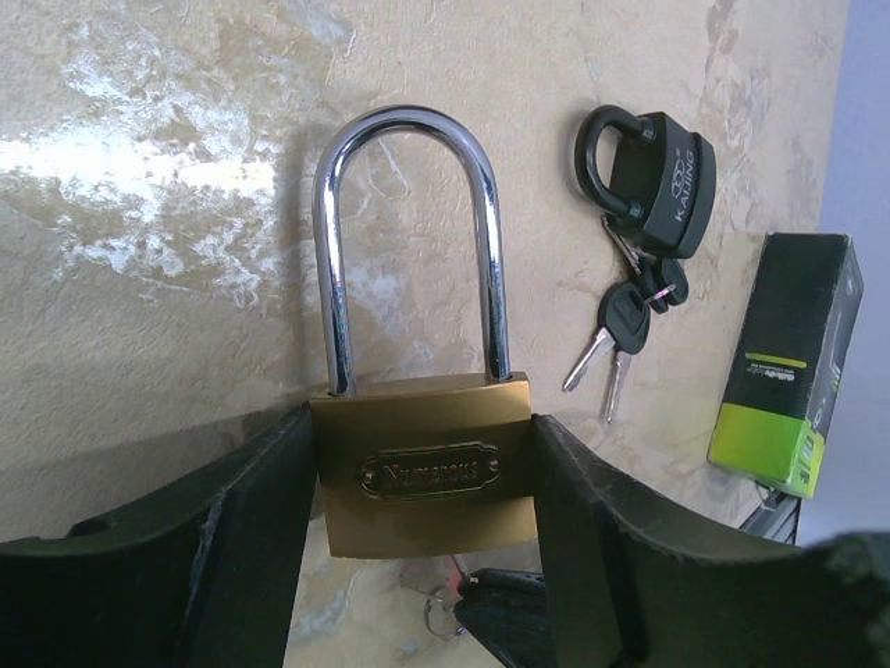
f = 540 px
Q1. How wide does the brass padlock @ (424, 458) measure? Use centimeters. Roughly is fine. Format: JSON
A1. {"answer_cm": 5}

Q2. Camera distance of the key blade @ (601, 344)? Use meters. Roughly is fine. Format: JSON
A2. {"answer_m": 0.25}

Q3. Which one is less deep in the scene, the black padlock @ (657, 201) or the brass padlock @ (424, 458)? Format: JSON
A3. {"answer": "brass padlock"}

